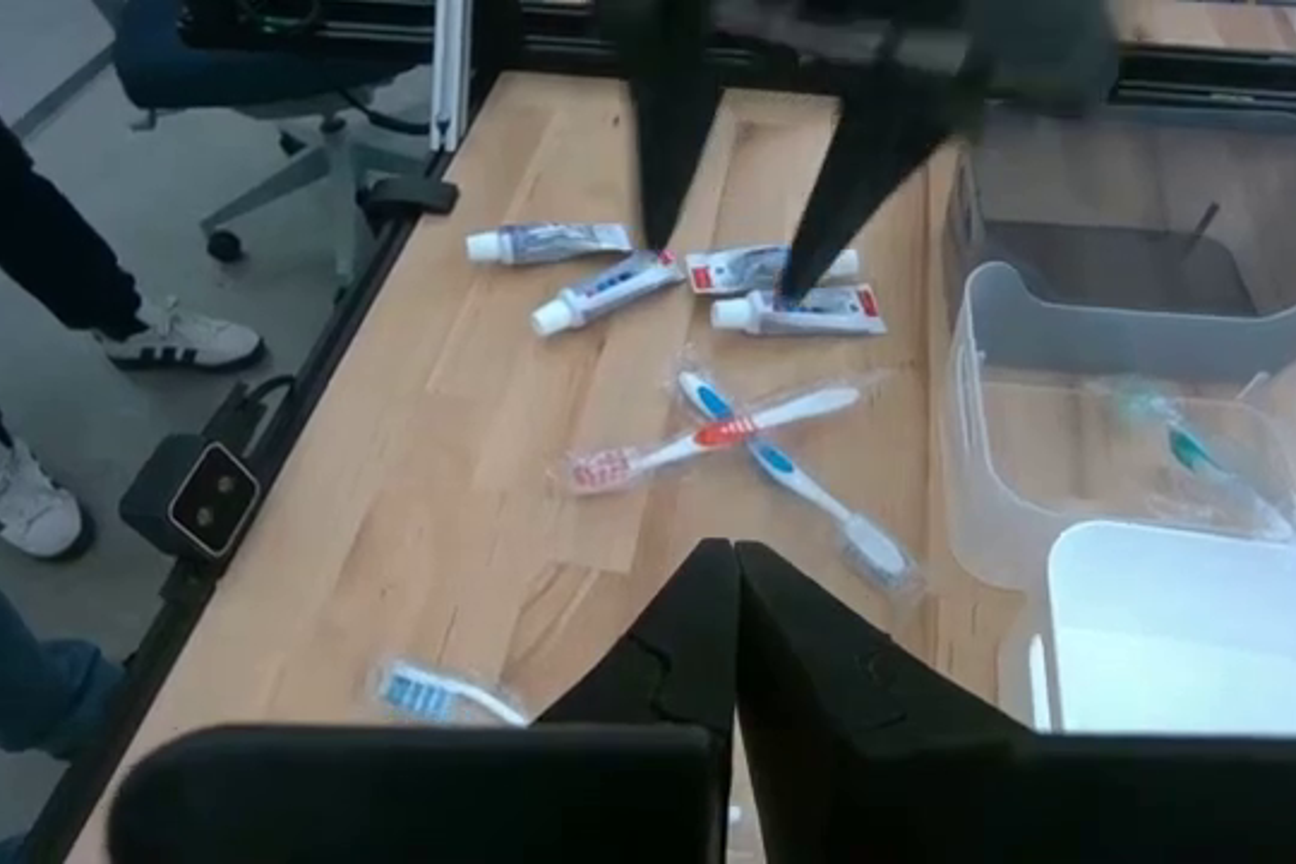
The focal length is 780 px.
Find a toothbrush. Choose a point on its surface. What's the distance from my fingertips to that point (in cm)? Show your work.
Where the fingertips would meet: pixel (750, 564), depth ~ 10.9 cm
Toothbrush: pixel (610, 469), depth ~ 38.9 cm
Forward = object depth - fingertip depth = 38.9 - 10.9 = 28.0 cm
Right of the fingertips ~ -4.3 cm
Down from the fingertips ~ 0.0 cm
Distance = sqrt(forward**2 + right**2 + down**2) = sqrt(28.0**2 + (-4.3)**2 + 0.0**2) = 28.3 cm
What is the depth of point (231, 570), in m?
0.365
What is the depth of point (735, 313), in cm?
41.9
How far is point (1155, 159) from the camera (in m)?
0.483
